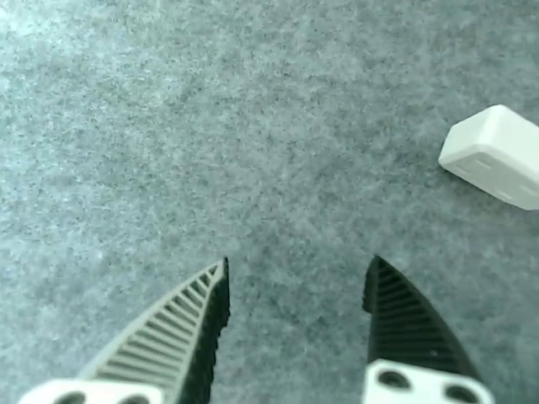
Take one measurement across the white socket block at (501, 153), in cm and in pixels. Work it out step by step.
True size ≈ 3.4 cm
Endpoints: (482, 190), (522, 117)
Apparent size = √((522 − 482)² + (190 − 117)²) = 83 px
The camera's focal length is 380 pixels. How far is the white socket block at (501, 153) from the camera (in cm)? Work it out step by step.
Distance from the camera = focal length × true size ÷ apparent size = 380 × 3.4 ÷ 83 = 15.6 cm
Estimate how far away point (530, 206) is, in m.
0.162
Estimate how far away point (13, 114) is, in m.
0.164
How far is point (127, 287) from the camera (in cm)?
15.5
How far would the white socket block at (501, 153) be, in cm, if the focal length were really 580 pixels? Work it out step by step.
Distance from the camera = focal length × true size ÷ apparent size = 580 × 3.4 ÷ 83 = 23.8 cm
